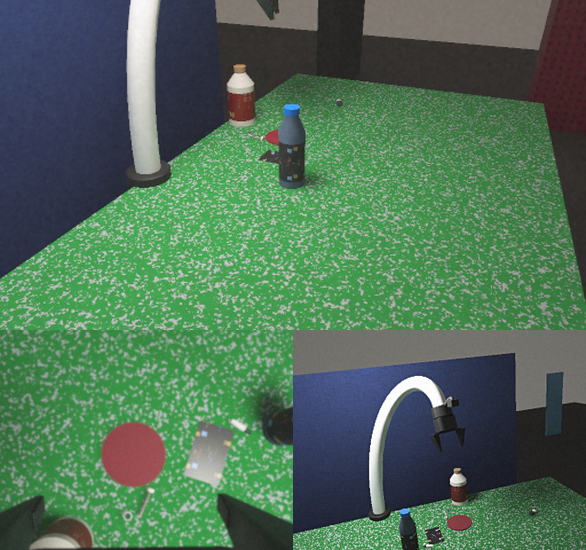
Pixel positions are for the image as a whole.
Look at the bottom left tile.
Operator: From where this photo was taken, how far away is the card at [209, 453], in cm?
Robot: 44.7
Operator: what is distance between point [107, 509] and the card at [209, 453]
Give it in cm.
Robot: 17.1
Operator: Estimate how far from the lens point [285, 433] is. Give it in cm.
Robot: 39.5
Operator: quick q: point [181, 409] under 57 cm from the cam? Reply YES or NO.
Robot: YES.
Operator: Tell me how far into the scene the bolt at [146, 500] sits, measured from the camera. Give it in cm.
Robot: 43.1
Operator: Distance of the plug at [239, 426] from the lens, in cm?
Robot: 44.4
